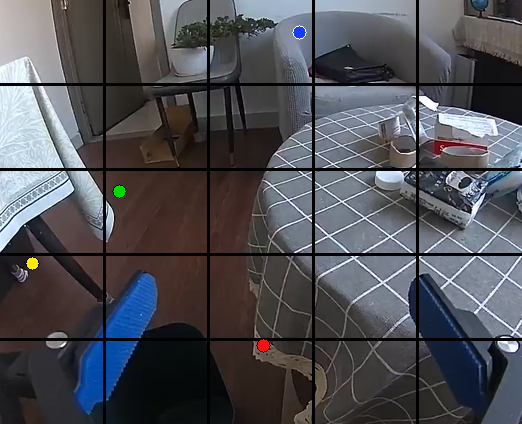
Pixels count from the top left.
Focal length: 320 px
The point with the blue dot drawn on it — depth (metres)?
1.325
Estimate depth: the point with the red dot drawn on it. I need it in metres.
0.309
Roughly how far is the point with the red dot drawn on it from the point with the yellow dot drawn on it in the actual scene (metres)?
1.212
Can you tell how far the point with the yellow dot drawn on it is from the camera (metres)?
1.057
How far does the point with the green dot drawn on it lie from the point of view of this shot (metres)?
1.472
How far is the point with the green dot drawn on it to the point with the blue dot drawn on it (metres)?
1.163
